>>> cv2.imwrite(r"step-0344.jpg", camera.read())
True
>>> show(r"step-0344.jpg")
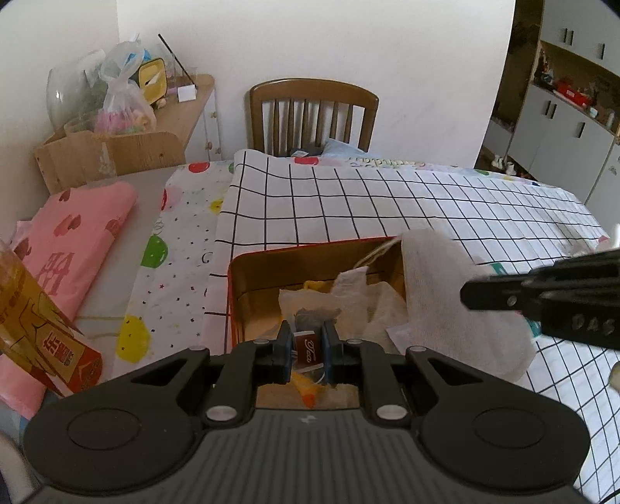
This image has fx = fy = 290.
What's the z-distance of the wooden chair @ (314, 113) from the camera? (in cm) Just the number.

100.8

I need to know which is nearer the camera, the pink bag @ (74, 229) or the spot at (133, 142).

pink bag @ (74, 229)

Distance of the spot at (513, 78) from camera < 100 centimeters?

No.

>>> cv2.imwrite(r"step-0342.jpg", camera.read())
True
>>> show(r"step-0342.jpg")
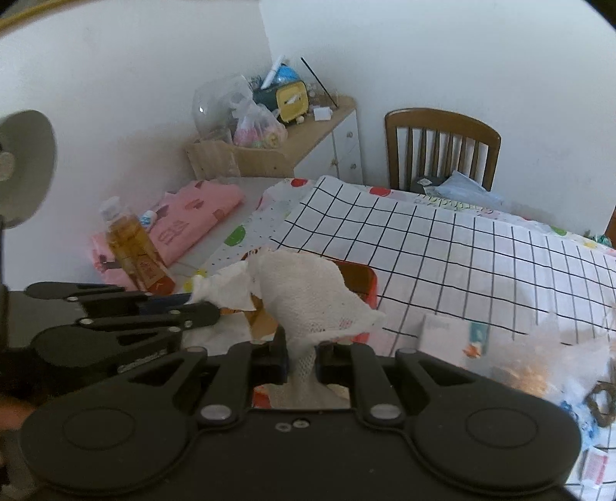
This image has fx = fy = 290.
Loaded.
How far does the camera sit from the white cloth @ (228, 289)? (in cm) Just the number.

22.8

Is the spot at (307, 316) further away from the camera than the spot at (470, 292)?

No.

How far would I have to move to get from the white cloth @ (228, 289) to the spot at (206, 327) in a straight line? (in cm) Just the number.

3.6

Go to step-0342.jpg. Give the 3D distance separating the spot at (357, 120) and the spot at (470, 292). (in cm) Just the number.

98.6

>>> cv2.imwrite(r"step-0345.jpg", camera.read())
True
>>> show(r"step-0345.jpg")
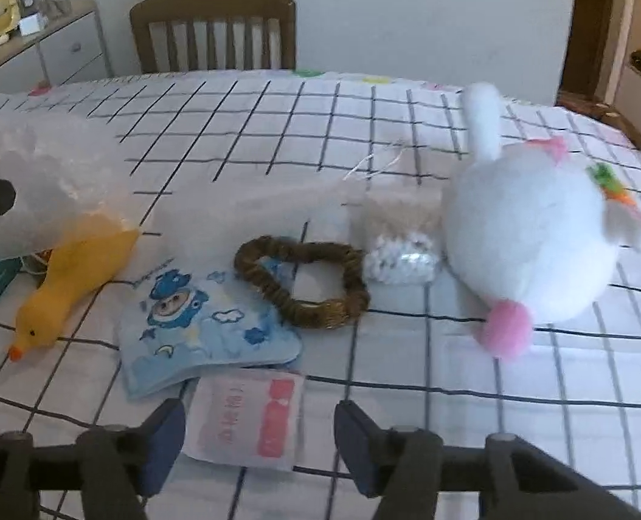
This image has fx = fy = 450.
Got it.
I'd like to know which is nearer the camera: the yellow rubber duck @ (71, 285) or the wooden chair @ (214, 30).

yellow rubber duck

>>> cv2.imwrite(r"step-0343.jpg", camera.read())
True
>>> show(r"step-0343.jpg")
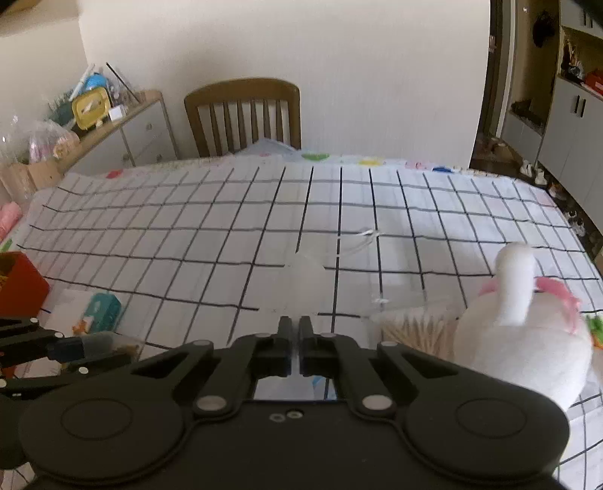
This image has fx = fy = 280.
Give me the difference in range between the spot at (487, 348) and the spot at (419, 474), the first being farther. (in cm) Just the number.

8.7

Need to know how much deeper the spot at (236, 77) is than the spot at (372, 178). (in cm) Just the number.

52.7

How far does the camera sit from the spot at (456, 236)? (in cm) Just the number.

26.5

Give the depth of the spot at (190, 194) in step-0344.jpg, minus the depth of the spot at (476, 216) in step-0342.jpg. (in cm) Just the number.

-6.2

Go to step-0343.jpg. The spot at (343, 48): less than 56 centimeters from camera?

No.

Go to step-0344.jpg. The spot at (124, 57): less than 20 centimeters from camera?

No.

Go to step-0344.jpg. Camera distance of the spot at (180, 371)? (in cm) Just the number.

7.6

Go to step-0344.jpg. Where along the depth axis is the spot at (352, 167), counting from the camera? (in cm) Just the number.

48.9

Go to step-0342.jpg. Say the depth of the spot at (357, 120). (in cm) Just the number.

109.8

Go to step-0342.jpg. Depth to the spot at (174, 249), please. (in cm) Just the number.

52.5

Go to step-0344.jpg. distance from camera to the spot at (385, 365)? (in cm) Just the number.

8.4

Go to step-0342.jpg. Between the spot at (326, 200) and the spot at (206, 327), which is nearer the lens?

spot at (206, 327)

